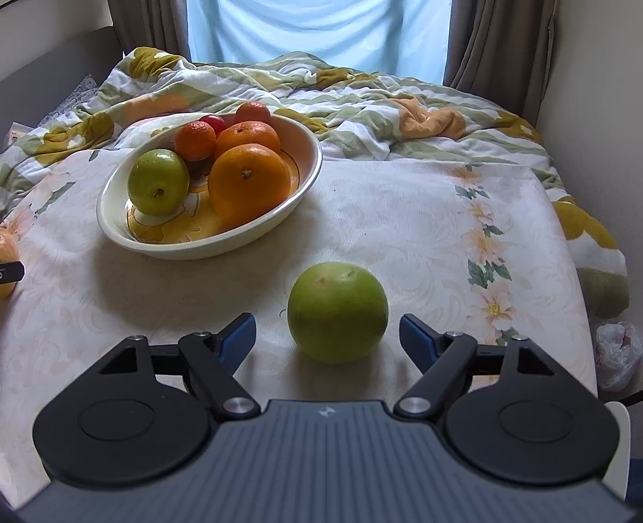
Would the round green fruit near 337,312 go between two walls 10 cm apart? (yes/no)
yes
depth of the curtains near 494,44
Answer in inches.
33.7
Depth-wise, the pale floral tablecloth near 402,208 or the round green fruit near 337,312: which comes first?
round green fruit
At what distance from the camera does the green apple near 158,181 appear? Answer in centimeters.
19.2
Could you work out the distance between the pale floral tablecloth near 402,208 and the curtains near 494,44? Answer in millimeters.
1181
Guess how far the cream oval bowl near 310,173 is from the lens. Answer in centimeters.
21.2
